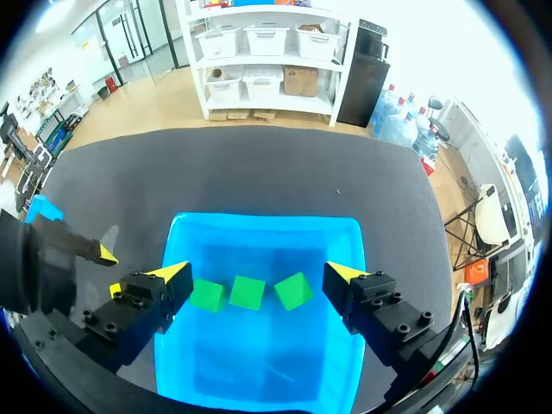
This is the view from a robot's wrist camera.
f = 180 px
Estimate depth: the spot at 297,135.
302 mm

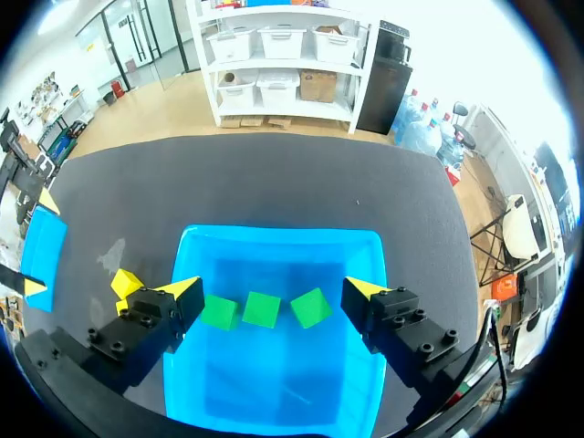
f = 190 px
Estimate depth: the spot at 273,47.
868 mm

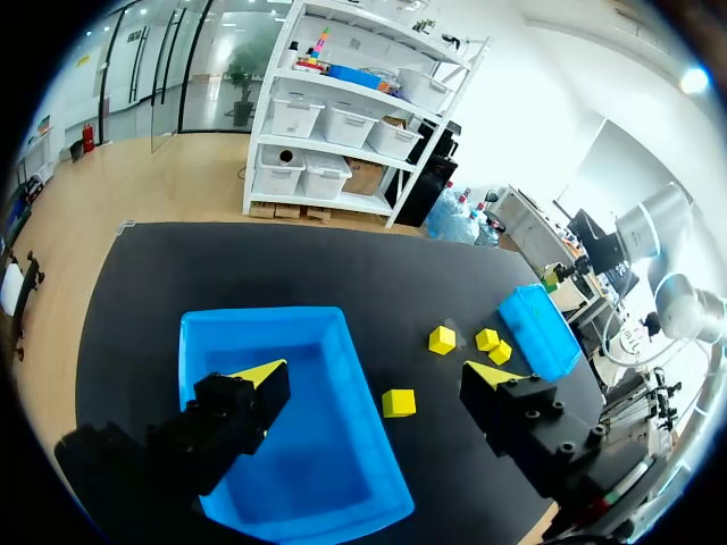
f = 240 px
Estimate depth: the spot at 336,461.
197 mm

